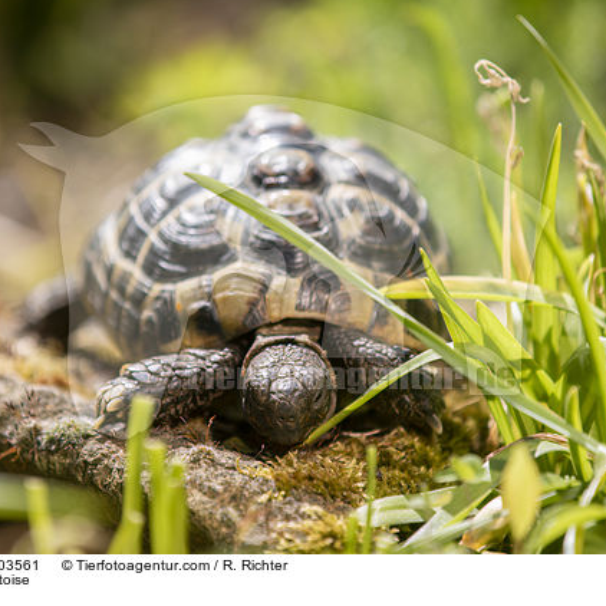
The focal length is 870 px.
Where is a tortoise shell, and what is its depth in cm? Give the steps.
Pixel: (241, 259)
Edge pixels: (84, 279), (425, 201)
Span in the image = √((425 - 84)² + (279 - 201)²) = 350 px
Physical span ≈ 12.2 cm
Distance from the camera = focal length × physical span / span in the image = 870 × 12.2 / 350 = 30.3 cm
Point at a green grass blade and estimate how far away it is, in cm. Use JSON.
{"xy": [402, 315], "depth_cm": 24.8}
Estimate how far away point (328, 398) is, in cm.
27.5
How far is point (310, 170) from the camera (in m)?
0.306
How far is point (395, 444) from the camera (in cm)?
28.4
